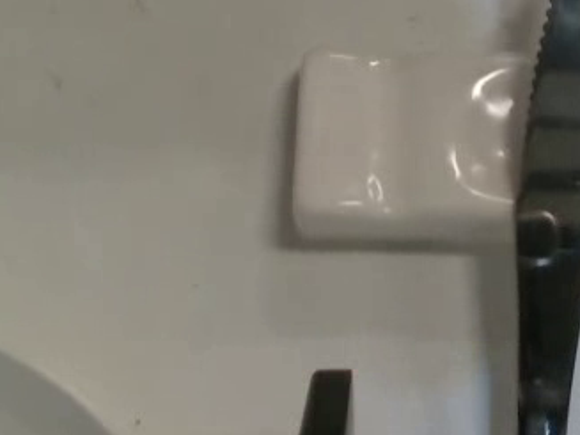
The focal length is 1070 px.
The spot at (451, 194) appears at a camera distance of twenty-two centimetres.
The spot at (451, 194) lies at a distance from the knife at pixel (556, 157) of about two centimetres.
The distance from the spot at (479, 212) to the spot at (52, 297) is nine centimetres.
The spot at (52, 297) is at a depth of twenty-four centimetres.
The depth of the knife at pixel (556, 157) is twenty-two centimetres.
